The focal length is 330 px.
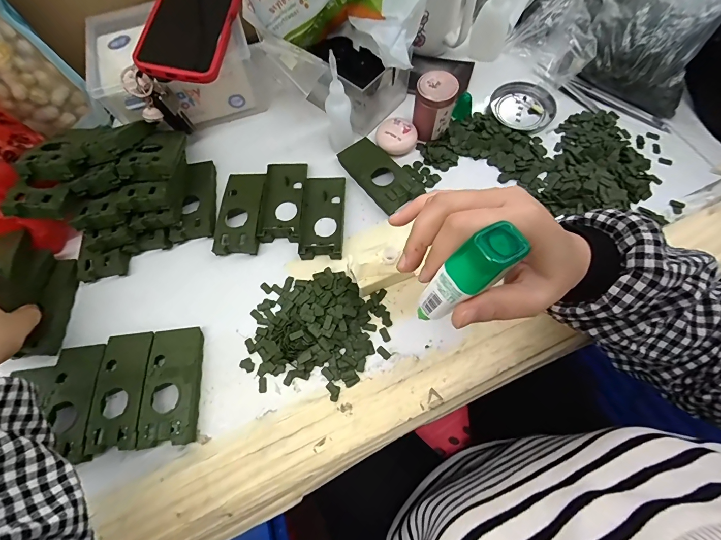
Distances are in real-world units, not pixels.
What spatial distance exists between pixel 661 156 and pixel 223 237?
1.683ft

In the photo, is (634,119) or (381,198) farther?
(634,119)

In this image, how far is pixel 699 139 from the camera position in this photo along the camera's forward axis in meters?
0.403

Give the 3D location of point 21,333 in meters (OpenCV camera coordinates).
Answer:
(-0.284, 0.053, 0.279)

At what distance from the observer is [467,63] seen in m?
0.450

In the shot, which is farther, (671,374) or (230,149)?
(230,149)

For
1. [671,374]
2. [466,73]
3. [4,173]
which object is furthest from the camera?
[466,73]

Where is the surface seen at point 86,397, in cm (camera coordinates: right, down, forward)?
(-25.7, 12.0, 31.3)

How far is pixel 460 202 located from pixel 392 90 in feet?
0.992

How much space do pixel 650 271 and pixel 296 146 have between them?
1.221ft

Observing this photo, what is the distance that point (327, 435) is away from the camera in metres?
0.302

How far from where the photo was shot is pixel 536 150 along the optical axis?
1.313ft

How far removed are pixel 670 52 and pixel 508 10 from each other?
0.190 metres

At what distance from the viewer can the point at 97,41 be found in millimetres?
388

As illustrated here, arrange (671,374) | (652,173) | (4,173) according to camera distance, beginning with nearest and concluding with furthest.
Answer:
(671,374) < (4,173) < (652,173)

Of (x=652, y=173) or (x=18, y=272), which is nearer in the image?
(x=18, y=272)

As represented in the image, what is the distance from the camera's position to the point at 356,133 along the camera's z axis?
424mm

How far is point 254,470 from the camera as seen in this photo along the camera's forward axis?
0.953ft

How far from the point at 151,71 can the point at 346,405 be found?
0.387m

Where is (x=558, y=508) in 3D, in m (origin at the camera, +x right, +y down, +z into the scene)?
(0.120, 0.146, 0.204)

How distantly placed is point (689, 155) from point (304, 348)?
0.494 metres

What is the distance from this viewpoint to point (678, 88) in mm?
395

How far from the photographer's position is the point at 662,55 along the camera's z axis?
37.4 cm
